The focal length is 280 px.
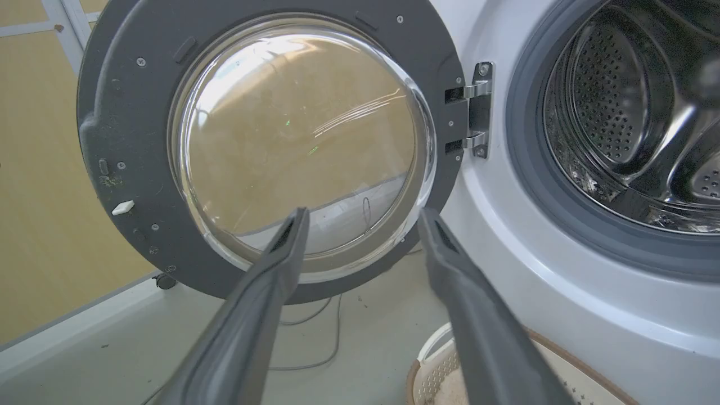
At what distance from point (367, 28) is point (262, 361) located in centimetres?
33.0

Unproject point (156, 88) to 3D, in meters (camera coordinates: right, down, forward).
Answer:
(-0.197, -0.111, 0.262)

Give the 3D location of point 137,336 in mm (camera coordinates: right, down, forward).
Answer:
(-605, 369, 729)

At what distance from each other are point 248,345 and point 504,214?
1.523 feet

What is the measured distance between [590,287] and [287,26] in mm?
498

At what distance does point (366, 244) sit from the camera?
35.0 centimetres

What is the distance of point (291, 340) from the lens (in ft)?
2.195

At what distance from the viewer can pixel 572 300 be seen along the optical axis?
1.243 ft

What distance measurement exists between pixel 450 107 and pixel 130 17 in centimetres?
36.1

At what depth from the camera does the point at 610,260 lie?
337mm

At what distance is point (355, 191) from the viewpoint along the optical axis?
0.336 meters

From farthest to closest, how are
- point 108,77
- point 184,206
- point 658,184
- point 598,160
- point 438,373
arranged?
1. point 598,160
2. point 658,184
3. point 438,373
4. point 184,206
5. point 108,77

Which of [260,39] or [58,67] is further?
[58,67]

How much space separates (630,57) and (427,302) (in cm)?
68.4

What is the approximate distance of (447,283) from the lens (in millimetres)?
81

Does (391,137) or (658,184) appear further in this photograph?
(658,184)

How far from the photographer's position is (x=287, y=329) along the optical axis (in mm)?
700

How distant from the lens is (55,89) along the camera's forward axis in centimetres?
58.1

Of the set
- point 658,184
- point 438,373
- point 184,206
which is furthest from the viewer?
point 658,184

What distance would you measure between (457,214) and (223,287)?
1.324ft

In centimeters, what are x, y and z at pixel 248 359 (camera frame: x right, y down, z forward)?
(-2.4, 3.5, 6.0)

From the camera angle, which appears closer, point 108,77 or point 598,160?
point 108,77

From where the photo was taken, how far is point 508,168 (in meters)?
0.410
